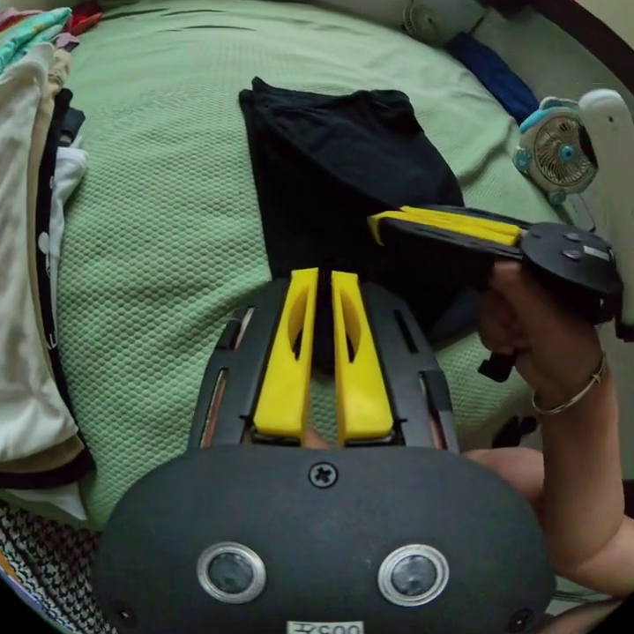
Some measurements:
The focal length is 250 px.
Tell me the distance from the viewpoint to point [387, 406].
2.8 inches.

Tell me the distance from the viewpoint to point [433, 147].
10.8 inches.

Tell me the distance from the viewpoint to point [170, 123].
7.4 inches.

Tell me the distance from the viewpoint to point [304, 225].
8.3 inches.

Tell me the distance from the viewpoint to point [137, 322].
6.4 inches.

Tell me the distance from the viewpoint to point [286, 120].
8.8 inches.

